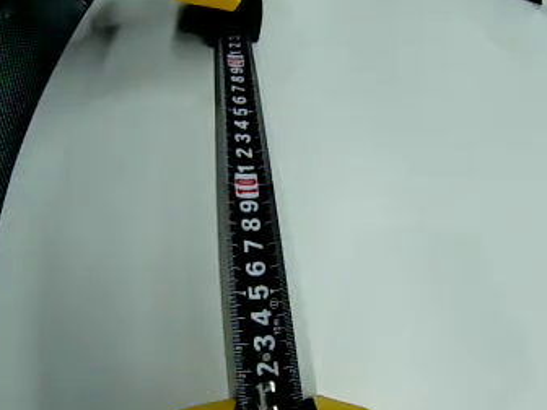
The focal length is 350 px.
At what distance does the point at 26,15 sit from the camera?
23.2cm

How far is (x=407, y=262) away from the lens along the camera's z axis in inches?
5.85

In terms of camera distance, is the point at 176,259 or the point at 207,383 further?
the point at 176,259

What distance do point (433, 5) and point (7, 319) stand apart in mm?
420

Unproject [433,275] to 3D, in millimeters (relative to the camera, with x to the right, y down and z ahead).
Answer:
(74, 32, 145)

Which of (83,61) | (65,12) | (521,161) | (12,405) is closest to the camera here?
(12,405)

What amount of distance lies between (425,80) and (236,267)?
7.23 inches

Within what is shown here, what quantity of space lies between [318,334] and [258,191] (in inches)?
2.69

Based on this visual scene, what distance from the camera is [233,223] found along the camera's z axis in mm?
146

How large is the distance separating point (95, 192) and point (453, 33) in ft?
1.005

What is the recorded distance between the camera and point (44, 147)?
0.190 metres

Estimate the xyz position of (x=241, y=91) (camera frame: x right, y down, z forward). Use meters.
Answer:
(-0.018, -0.065, 0.191)

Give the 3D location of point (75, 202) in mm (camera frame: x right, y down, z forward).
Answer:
(-108, -3, 167)

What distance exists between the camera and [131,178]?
0.174 metres

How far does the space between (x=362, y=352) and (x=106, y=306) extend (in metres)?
0.115

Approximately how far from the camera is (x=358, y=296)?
14.2 centimetres

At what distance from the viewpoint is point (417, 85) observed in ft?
0.686

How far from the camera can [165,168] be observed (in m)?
0.176

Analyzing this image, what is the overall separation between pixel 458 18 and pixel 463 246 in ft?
0.821

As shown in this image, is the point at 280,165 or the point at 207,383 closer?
the point at 207,383

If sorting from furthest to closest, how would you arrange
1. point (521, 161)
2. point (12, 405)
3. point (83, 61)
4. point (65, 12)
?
1. point (65, 12)
2. point (83, 61)
3. point (521, 161)
4. point (12, 405)

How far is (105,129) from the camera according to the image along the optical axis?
0.635 feet

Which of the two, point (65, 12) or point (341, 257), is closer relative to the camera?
point (341, 257)
